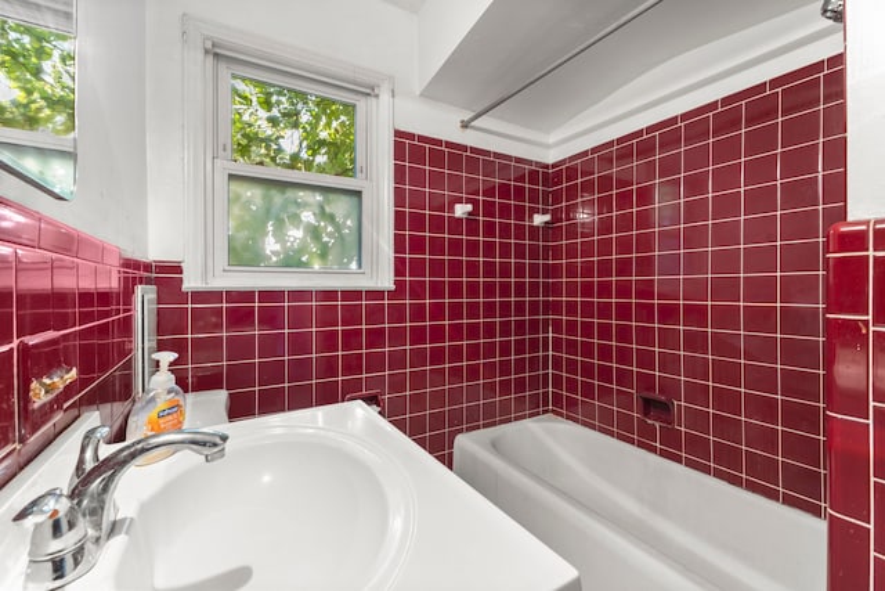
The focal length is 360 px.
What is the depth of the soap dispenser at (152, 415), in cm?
73.0
